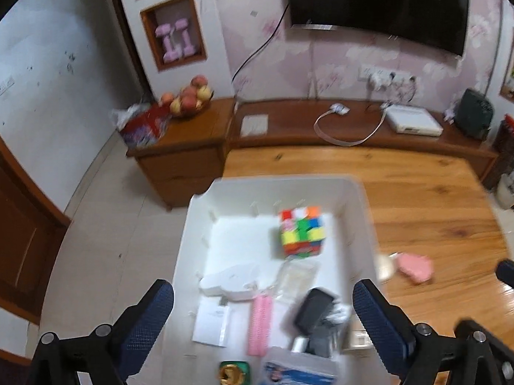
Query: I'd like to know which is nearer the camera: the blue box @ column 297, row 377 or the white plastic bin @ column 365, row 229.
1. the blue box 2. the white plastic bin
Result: 1
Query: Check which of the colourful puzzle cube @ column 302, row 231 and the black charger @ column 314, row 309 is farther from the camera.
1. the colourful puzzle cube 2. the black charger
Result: 1
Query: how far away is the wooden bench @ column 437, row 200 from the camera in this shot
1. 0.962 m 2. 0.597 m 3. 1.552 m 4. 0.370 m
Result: 4
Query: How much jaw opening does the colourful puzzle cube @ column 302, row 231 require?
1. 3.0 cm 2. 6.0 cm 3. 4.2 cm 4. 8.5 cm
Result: 2
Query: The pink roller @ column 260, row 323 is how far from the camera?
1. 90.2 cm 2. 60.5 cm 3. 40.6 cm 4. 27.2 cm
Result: 4
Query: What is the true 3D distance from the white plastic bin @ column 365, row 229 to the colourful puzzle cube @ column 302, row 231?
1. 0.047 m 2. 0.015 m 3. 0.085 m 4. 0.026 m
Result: 3
